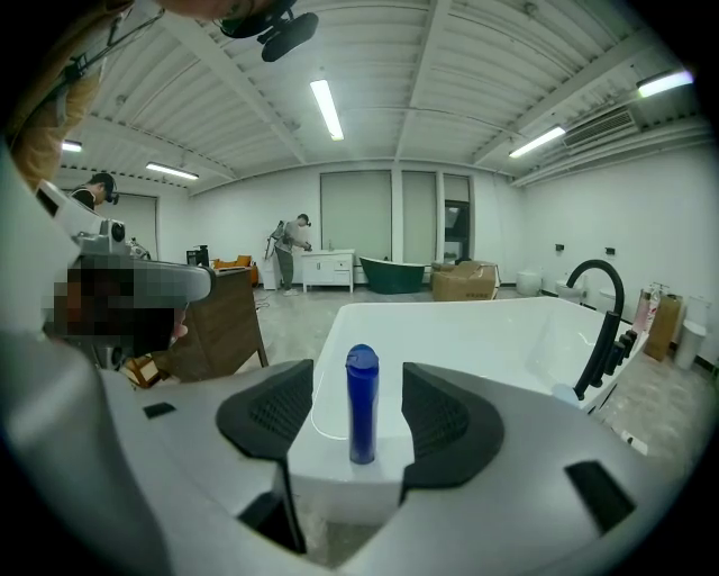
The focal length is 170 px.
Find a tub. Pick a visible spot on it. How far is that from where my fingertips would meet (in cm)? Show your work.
Where the fingertips would meet: pixel (347, 362), depth ~ 10.7 cm
Tub: pixel (385, 277), depth ~ 304.2 cm
Ahead = object depth - fingertip depth = 304.2 - 10.7 = 293.5 cm
Right of the fingertips ~ 50.6 cm
Down from the fingertips ~ -15.6 cm
Total distance = sqrt(ahead**2 + right**2 + down**2) = sqrt(293.5**2 + 50.6**2 + (-15.6)**2) = 298.2 cm
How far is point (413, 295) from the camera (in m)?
3.022
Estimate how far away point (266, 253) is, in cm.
347.8
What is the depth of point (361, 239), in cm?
365.6
